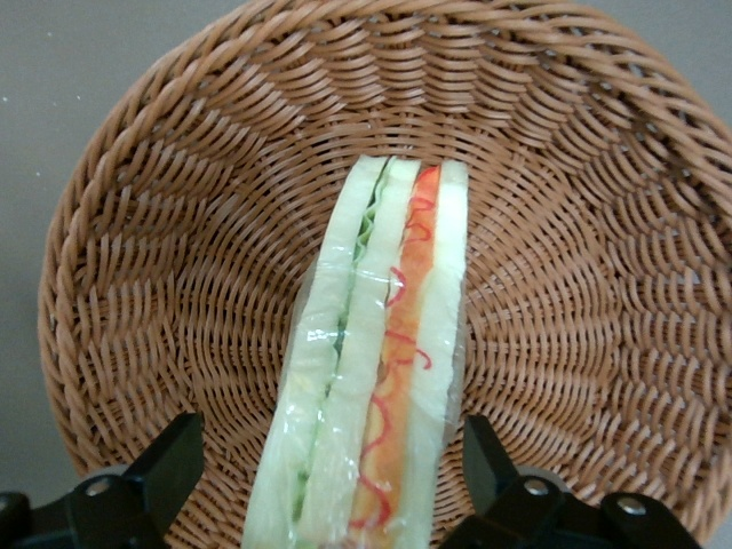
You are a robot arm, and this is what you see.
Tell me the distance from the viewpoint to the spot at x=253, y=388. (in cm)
22.5 cm
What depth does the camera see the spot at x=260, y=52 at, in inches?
6.2 in
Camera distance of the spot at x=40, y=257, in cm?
22.9 cm
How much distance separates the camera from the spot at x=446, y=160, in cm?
18.2 cm
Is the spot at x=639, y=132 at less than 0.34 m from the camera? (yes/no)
yes
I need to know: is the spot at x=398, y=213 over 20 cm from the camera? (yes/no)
no
